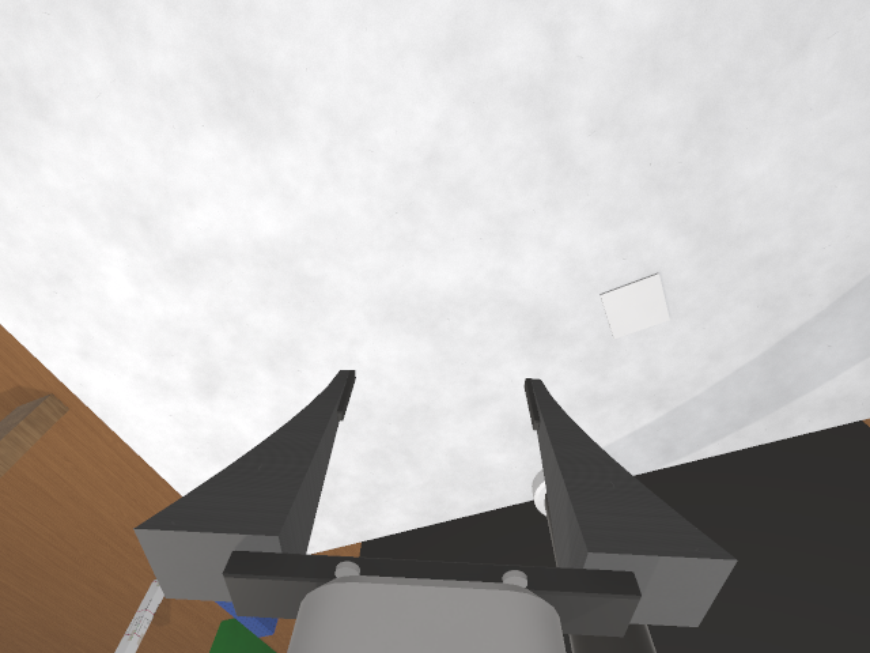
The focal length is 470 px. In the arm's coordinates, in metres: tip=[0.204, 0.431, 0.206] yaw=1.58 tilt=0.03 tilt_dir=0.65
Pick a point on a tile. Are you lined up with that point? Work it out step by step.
Tile: at (635, 306)
Spot straight below the gripper: (442, 189)
Gap right in the picture ≈ 0.181 m
Gap up in the picture ≈ -0.101 m
Picture right, in the arm's axes = (cos(yaw), sin(yaw)) = (cos(1.58), sin(1.58)) = (-0.009, 1.000)
Picture up, in the arm's axes = (-sin(yaw), cos(yaw)) = (-1.000, -0.009)
Move = gap right × picture right + gap up × picture up = 0.181 × (-0.009, 1.000) + (-0.101) × (-1.000, -0.009) = (0.099, 0.182) m
Target = tip + move = (0.204, 0.431) + (0.099, 0.182) = (0.303, 0.613) m
Length of the move = √(0.099² + 0.182²) = 0.207 m
Lined up (within 0.02 m)? 0.207 ≥ 0.02, so no
